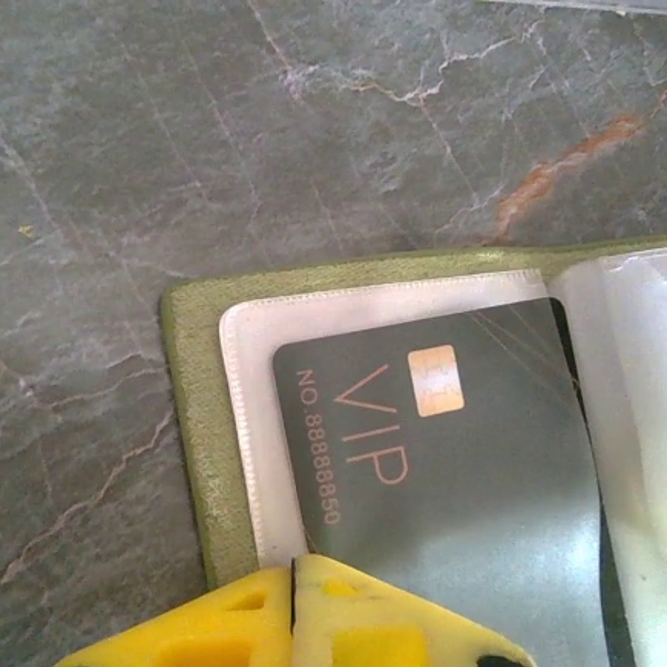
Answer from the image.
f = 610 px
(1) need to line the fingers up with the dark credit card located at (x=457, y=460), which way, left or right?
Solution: right
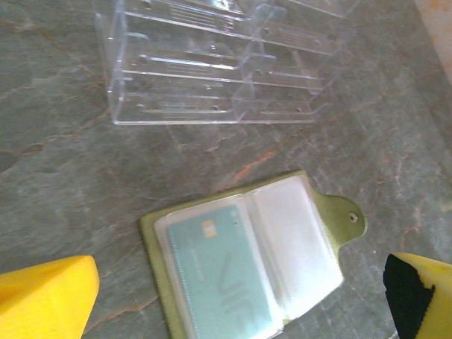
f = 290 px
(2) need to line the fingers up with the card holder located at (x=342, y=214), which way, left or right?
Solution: right
